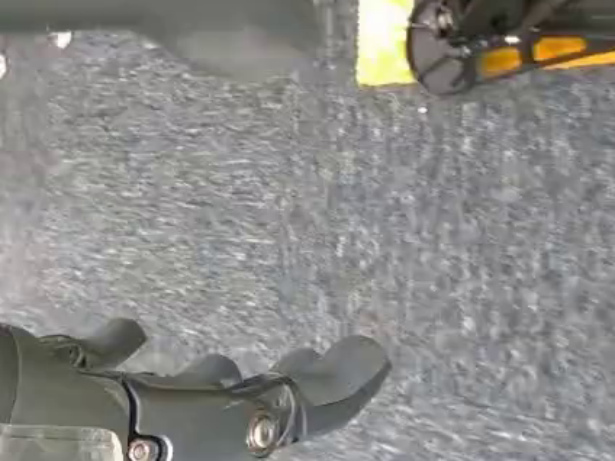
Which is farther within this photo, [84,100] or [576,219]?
[84,100]

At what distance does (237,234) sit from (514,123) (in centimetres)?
34.0

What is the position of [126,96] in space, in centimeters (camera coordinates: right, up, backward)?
(-26.1, 19.4, -87.2)

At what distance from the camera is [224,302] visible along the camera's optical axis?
2.603 feet

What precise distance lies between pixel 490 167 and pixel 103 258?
56.2 cm

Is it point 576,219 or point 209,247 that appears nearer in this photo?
point 576,219

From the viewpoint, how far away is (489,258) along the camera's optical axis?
0.627 meters

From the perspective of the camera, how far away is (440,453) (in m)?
0.655

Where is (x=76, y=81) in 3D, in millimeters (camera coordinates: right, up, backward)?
(-361, 232, -929)

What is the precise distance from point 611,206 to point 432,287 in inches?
6.82

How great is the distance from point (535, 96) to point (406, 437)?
35.8cm

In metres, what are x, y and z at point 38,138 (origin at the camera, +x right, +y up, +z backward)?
(-0.446, 0.153, -0.983)

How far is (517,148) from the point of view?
611 millimetres

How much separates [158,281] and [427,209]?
388mm

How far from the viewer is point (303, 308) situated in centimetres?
73.3

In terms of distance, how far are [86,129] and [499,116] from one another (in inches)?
23.56

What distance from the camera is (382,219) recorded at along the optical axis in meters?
0.681

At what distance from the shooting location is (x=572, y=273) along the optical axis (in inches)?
23.42

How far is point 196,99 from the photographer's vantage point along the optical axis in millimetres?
805

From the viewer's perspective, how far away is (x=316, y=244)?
0.722 meters
